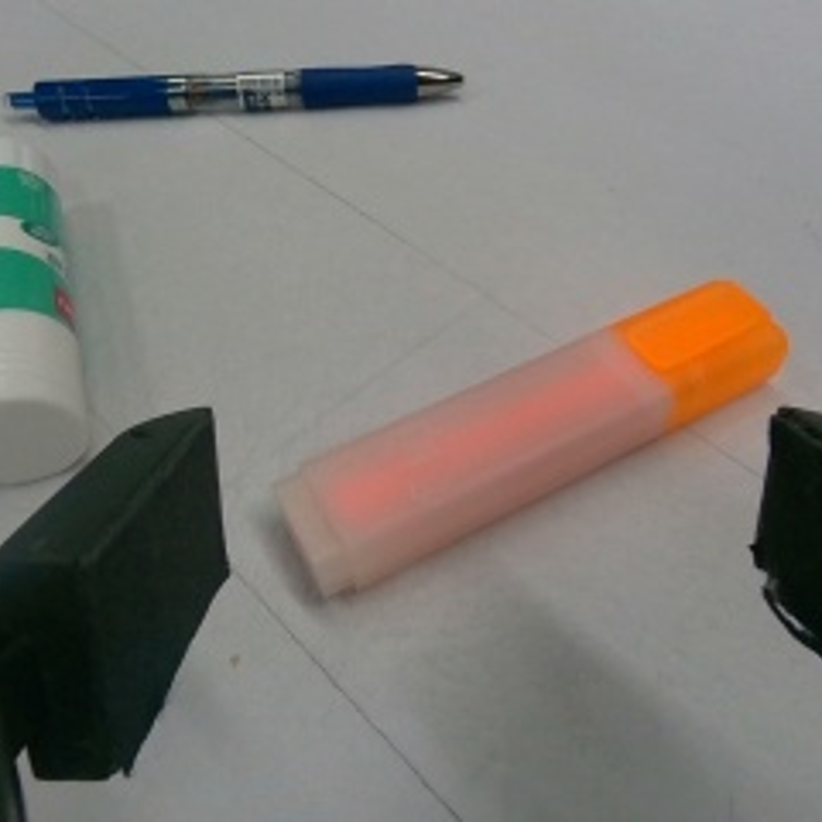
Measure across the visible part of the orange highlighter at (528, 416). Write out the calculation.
Physical size ≈ 2.6 cm
Edge pixels: (507, 373), (562, 483)
Size in the image = √((562 − 507)² + (483 − 373)²) = 123 px
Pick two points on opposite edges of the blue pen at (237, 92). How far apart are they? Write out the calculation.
Physical size ≈ 14.7 cm
Edge pixels: (8, 102), (460, 83)
Size in the image = √((460 − 8)² + (102 − 83)²) = 452 px
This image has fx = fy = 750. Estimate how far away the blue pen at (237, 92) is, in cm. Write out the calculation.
Depth = focal length × physical size / size in the image = 750 × 14.7 / 452 = 24.4 cm
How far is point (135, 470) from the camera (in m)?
0.08
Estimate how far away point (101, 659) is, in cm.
6.6
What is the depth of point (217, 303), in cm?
19.1
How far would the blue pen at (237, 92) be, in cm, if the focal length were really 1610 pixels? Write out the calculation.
Depth = focal length × physical size / size in the image = 1610 × 14.7 / 452 = 52.4 cm
